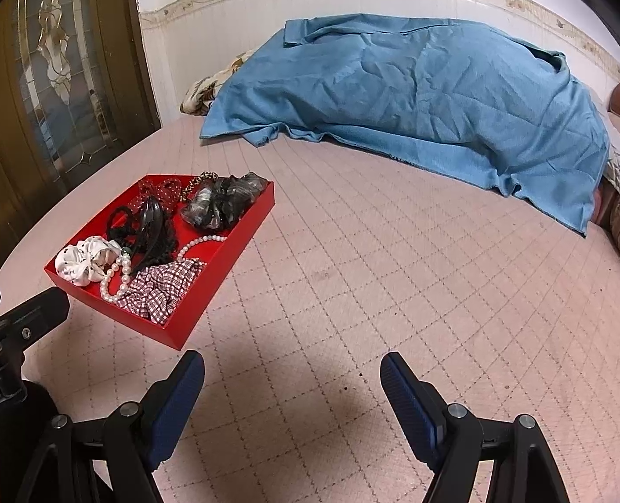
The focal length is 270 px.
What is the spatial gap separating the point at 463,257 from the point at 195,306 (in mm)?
299

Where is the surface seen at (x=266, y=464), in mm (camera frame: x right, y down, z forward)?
(-27, 138, 134)

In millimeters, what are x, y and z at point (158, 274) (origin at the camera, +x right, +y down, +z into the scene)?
(-133, 18, 211)

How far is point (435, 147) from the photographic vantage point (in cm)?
47.8

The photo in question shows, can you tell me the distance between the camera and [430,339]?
213mm

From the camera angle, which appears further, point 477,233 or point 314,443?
point 477,233

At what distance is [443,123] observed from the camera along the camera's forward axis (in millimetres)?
451

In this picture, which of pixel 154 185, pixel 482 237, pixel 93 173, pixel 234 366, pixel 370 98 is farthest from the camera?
pixel 93 173

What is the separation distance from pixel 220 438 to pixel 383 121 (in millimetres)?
576

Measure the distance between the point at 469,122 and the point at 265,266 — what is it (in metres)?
0.480

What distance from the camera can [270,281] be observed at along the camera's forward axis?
0.261 m

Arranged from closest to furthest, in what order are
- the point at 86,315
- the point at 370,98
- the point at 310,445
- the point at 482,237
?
1. the point at 310,445
2. the point at 86,315
3. the point at 482,237
4. the point at 370,98

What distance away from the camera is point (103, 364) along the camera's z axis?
17.6cm

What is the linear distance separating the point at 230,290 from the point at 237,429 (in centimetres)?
13.3

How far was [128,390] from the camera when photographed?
0.163 m

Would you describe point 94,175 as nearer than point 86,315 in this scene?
No

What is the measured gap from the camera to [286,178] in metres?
0.421

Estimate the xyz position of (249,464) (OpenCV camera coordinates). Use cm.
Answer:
(-3.8, 13.9, 13.3)

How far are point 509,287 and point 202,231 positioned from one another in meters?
0.380

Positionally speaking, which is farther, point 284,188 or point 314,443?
point 284,188

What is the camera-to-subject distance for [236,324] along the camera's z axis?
0.220 meters

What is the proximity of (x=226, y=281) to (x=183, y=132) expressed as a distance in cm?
59.7

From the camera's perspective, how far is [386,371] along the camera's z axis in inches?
4.03
